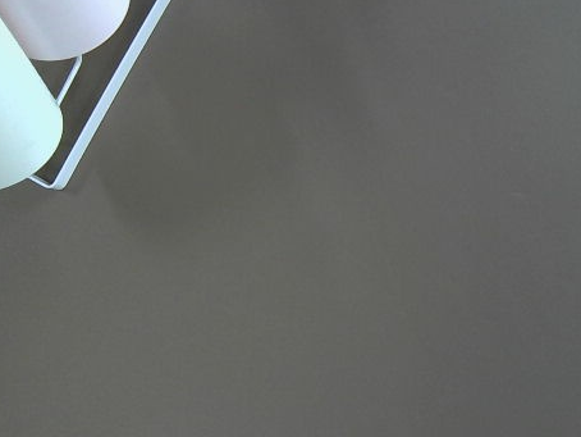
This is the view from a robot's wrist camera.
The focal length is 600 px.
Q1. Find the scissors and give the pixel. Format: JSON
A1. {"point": null}

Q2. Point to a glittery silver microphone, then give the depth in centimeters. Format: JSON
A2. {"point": null, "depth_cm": null}

